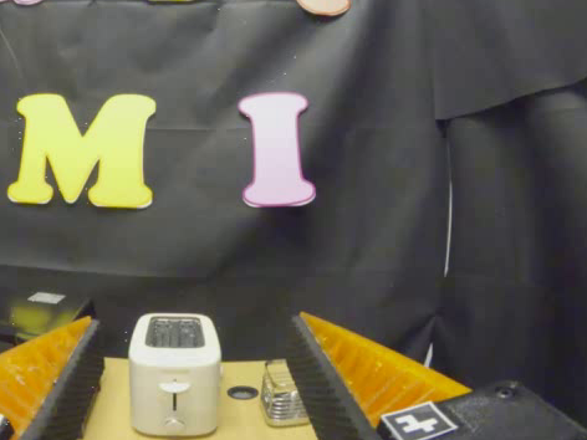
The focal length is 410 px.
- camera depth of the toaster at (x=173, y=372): 0.491 m
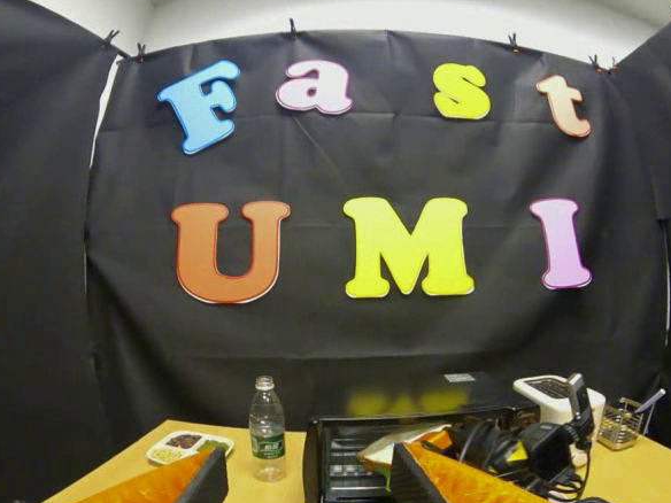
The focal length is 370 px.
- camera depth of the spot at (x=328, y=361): 0.876 m
